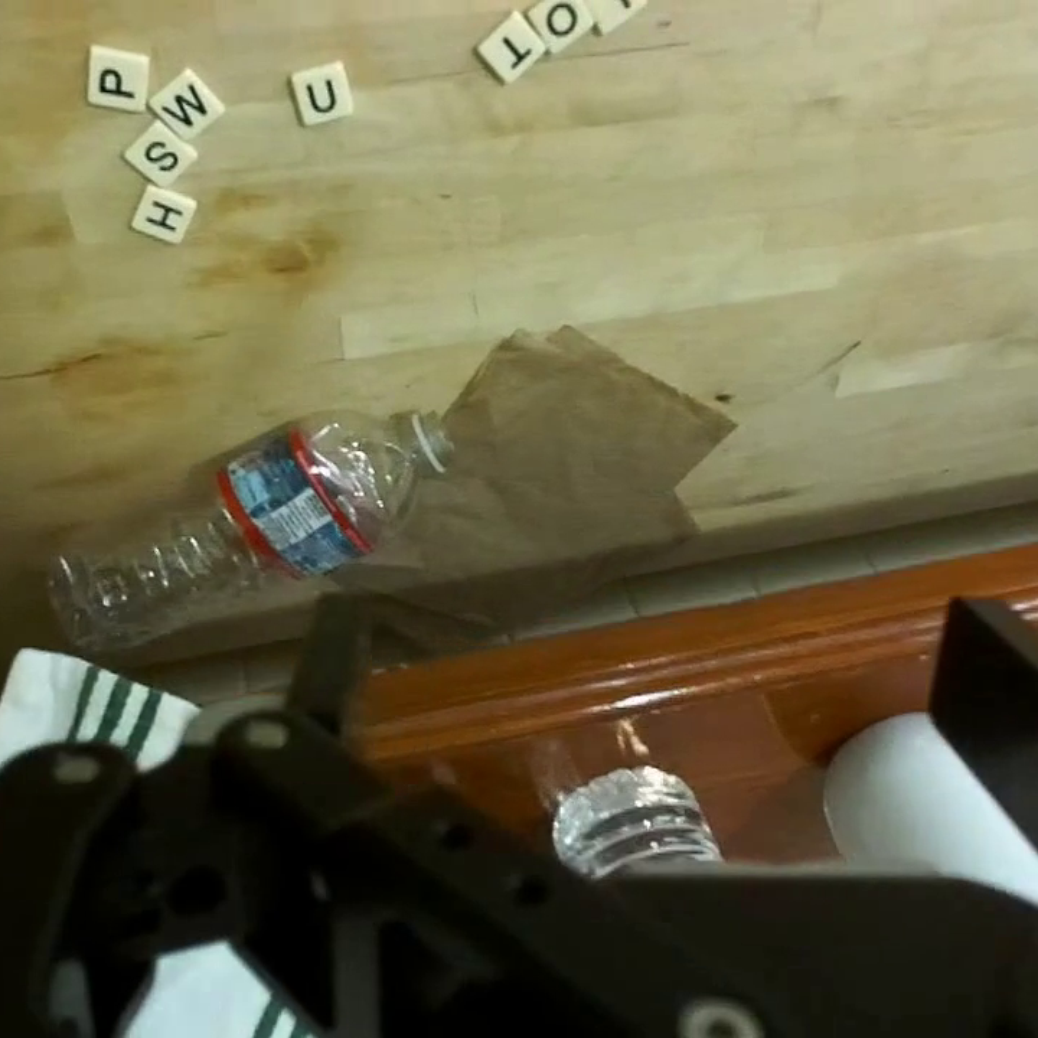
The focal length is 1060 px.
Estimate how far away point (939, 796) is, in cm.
43.9
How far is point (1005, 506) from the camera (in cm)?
65.8
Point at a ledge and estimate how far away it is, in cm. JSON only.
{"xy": [760, 743], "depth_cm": 46.7}
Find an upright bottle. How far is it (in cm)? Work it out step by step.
Location: (633, 823)
Edge pixels: (552, 831), (700, 810)
Span in the image = √((700 - 552)² + (831 - 810)²) = 149 px
Actual span ≈ 6.4 cm
Distance from the camera = focal length · actual span / span in the image = 1060 · 6.4 / 149 = 45.5 cm
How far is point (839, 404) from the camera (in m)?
0.556
